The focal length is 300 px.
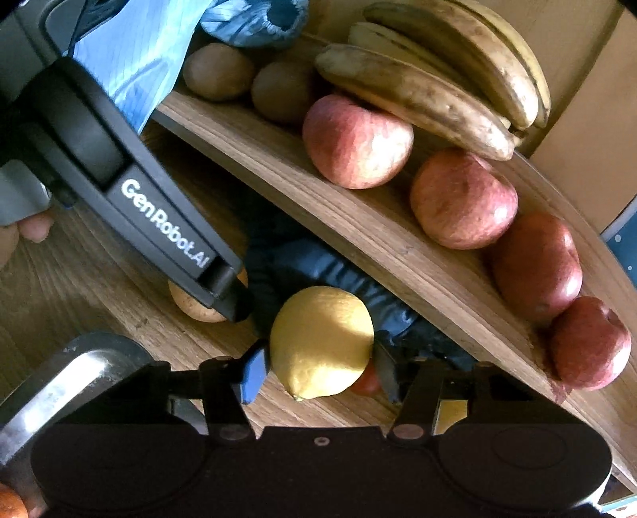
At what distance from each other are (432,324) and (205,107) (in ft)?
0.724

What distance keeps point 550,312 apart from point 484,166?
99mm

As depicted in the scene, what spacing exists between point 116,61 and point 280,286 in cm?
19.7

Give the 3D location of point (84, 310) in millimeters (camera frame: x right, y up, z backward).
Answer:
(-149, -23, -142)

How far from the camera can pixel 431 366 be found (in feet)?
0.297

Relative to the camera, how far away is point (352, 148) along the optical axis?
0.144 meters

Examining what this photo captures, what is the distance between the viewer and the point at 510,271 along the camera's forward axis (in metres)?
0.156

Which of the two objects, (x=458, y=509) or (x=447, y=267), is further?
(x=447, y=267)

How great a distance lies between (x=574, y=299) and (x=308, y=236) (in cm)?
17.6

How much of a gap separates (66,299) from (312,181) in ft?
0.588

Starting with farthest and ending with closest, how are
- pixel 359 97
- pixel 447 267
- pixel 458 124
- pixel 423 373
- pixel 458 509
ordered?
pixel 447 267 → pixel 359 97 → pixel 458 124 → pixel 423 373 → pixel 458 509

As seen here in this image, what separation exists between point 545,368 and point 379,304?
125mm

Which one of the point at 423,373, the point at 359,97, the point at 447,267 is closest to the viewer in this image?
the point at 423,373

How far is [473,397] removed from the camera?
6.9cm

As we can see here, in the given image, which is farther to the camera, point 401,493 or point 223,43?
point 223,43

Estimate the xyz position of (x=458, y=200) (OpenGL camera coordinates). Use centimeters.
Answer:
(7.3, 4.0, -14.5)

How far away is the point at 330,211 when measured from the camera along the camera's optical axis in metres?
0.164

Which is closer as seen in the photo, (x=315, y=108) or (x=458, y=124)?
(x=458, y=124)

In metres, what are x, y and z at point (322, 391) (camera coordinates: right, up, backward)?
(0.000, -0.052, -0.124)

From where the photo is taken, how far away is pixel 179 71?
0.176 m

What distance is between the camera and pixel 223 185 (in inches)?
9.48

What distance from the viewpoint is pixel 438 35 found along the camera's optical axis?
0.370 feet

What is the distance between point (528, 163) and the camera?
162 mm
